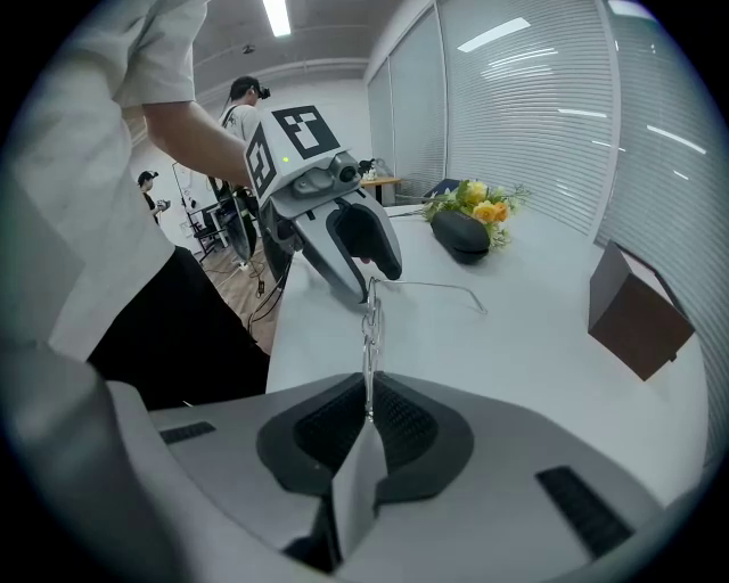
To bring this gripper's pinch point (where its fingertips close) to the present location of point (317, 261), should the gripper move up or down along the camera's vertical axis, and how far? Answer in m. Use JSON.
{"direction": "up", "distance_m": 0.080}

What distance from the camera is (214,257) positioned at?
2377mm

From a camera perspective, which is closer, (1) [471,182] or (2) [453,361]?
(2) [453,361]

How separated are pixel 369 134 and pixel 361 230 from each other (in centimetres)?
360.9

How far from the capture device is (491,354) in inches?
5.63

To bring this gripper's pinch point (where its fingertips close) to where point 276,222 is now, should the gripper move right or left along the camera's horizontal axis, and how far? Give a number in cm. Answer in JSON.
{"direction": "left", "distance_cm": 8.4}

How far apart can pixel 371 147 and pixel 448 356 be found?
3.685 metres

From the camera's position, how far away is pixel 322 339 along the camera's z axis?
0.569 feet

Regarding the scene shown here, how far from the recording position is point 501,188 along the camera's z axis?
10.88 inches

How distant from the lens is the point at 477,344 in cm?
15.4

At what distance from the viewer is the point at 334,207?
0.160m

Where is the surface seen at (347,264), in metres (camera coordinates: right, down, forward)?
(-0.020, -0.024, 0.156)

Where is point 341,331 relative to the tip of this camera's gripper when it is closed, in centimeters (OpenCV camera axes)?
(-2.4, -0.9, 7.4)

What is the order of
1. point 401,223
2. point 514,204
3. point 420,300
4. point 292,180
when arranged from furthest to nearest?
point 401,223
point 514,204
point 420,300
point 292,180

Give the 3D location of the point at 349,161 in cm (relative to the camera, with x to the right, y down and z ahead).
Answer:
(-2.0, -12.5, 14.1)

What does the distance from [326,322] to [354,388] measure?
0.109 metres

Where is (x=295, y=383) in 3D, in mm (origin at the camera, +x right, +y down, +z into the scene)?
(-67, 83, 137)

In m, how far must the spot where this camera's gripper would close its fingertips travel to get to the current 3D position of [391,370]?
0.049

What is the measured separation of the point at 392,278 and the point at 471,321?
4.06 inches

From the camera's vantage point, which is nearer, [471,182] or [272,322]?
[471,182]

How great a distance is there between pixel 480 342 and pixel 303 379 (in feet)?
0.577

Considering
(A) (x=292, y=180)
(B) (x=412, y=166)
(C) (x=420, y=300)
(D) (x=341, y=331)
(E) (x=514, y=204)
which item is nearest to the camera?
(A) (x=292, y=180)

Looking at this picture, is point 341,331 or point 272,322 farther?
point 272,322

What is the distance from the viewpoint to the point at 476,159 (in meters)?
0.851

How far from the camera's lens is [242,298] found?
1.427m

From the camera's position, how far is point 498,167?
728mm

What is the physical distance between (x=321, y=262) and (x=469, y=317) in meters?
0.172
